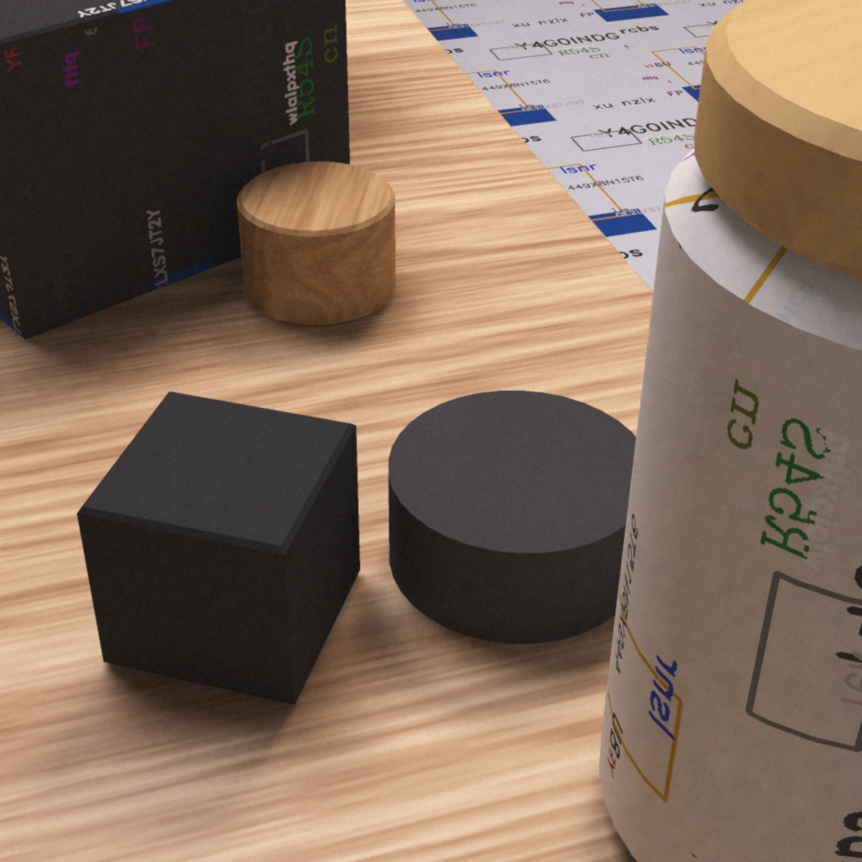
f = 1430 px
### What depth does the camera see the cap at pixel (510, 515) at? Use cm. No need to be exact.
Roughly 25 cm from the viewpoint.

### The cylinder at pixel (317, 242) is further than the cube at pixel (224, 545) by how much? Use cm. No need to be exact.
Depth difference is 10 cm.

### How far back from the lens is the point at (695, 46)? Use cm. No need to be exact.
Roughly 208 cm.

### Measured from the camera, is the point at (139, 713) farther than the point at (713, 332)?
Yes

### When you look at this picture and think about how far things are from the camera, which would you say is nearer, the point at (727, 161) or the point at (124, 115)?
It looks like the point at (727, 161) is nearer.

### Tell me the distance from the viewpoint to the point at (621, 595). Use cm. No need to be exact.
20 cm, roughly.

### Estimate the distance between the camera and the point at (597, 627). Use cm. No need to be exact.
I'd estimate 25 cm.

